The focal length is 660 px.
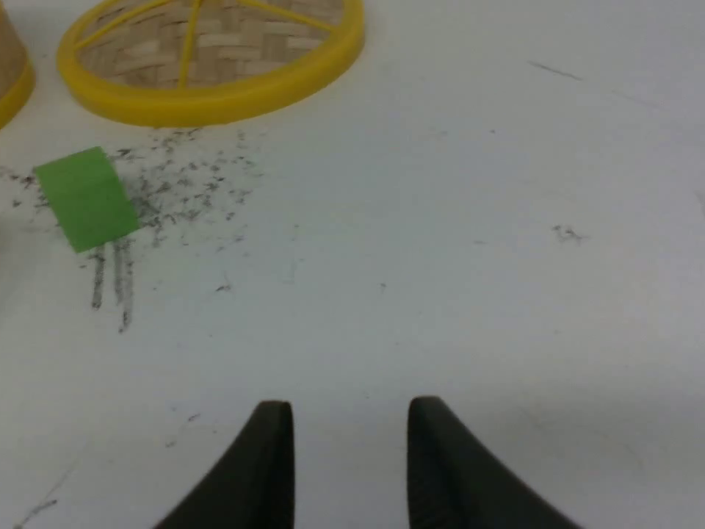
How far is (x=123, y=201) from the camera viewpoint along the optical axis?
0.328 meters

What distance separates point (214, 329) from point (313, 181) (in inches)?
4.38

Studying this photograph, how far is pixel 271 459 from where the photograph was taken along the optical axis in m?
0.091

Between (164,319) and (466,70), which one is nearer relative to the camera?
(164,319)

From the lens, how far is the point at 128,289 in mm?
309

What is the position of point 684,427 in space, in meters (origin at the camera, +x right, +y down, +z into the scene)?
(0.116, 0.058, 0.240)

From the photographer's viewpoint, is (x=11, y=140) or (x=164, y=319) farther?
(x=11, y=140)

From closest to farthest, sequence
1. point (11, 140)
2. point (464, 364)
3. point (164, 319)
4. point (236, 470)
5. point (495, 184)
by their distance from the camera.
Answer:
point (236, 470) → point (464, 364) → point (164, 319) → point (495, 184) → point (11, 140)

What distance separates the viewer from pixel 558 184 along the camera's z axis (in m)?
0.344

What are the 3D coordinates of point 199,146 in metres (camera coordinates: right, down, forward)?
(-0.091, -0.070, 0.395)

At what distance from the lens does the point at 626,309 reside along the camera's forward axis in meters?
0.281

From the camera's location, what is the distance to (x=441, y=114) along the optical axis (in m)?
0.399

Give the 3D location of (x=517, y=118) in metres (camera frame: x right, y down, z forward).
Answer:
(0.094, -0.084, 0.390)

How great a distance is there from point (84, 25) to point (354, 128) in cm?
23.7

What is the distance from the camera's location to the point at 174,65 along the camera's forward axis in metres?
0.420

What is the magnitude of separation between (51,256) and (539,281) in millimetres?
236

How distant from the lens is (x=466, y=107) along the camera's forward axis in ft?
1.320

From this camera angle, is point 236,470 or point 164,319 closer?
point 236,470

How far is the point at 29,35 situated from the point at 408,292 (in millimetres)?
423

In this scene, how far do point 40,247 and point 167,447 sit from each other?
5.92 inches

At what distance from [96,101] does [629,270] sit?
32.6 centimetres

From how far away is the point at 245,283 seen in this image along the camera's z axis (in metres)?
0.307

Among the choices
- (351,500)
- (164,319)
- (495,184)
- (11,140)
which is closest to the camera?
(351,500)
